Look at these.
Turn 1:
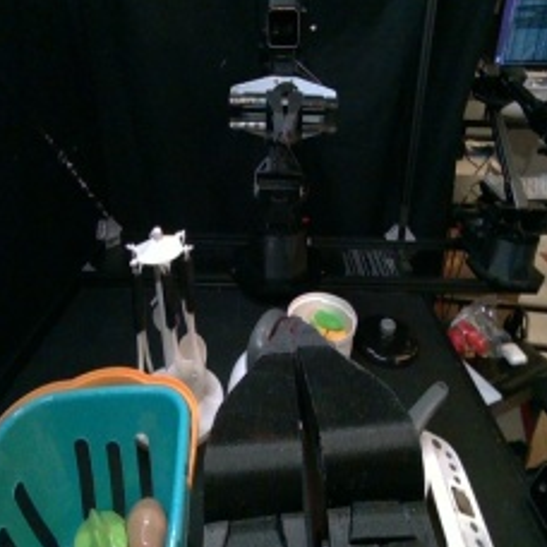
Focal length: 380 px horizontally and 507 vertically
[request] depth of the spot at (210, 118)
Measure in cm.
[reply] roughly 85.7 centimetres
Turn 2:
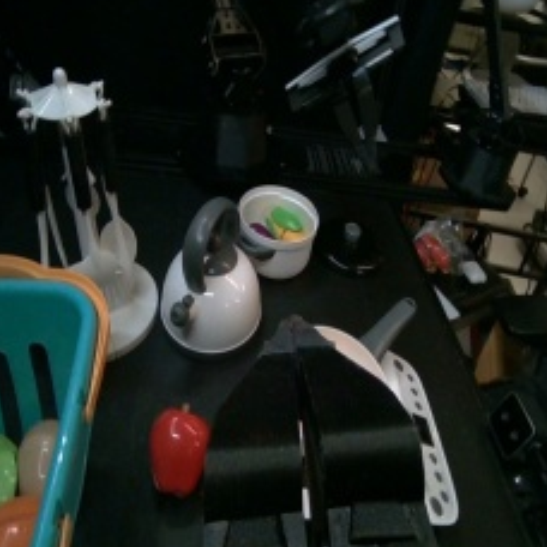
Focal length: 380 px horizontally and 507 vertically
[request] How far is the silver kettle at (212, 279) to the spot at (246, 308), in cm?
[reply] roughly 4.4 centimetres
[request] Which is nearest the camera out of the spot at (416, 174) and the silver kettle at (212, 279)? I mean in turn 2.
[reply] the silver kettle at (212, 279)
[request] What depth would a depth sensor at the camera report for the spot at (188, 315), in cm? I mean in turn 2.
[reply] roughly 38.1 centimetres
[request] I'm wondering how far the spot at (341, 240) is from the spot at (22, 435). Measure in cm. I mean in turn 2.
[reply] roughly 42.6 centimetres
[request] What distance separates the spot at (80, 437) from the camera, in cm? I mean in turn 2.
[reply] roughly 21.9 centimetres
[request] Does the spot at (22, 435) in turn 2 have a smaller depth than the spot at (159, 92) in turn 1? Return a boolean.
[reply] true
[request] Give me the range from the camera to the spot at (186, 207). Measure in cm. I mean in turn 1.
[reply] roughly 93.1 centimetres
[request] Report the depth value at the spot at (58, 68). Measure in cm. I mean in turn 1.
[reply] roughly 74.8 centimetres
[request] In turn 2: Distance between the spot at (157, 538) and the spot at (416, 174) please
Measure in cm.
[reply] roughly 76.7 centimetres
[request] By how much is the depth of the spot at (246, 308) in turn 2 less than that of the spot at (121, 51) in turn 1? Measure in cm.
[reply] 40.8 centimetres
